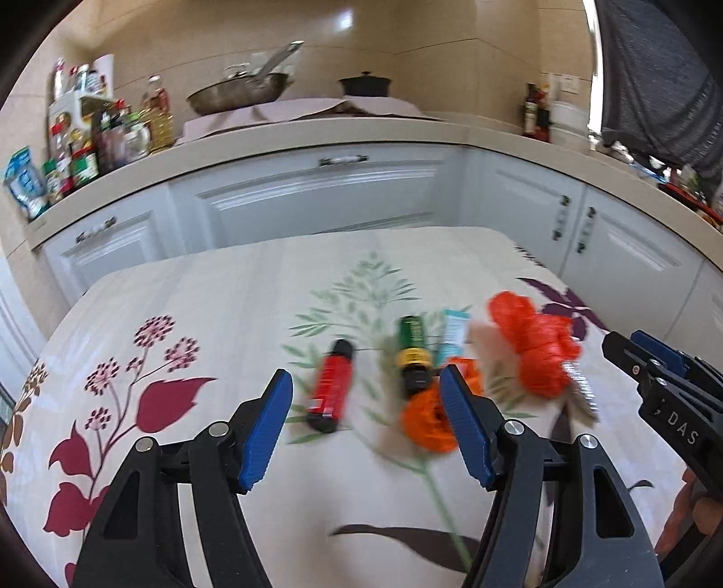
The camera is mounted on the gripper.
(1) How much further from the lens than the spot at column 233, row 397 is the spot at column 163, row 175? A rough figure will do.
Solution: About 0.21 m.
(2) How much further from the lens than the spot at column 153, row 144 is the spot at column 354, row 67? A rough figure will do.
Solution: About 0.33 m.
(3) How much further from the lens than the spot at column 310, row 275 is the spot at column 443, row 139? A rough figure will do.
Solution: About 0.33 m.
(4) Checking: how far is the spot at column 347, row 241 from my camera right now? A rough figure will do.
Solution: About 0.39 m.
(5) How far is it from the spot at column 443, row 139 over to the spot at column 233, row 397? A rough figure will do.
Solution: About 0.77 m.
